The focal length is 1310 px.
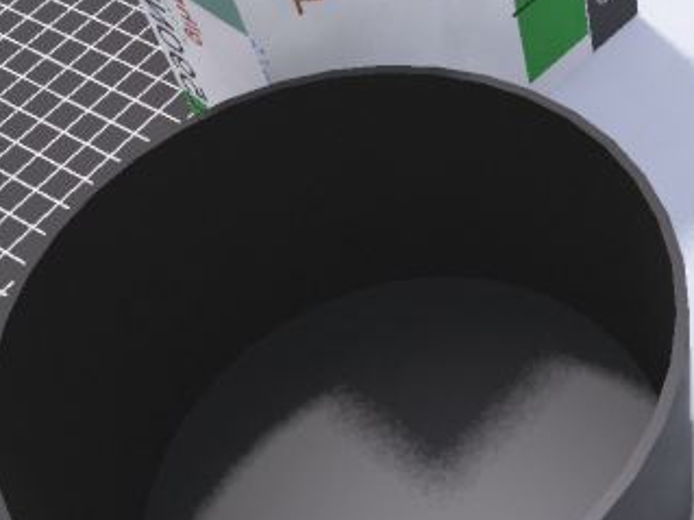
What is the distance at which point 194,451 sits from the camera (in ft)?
1.36

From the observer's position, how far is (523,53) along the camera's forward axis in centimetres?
45.5

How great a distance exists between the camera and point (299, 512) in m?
0.39

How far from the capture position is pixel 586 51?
48.0 centimetres

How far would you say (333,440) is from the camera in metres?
0.40

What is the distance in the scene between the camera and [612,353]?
1.306 ft

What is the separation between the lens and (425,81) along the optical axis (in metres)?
0.36

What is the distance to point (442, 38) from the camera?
1.383ft
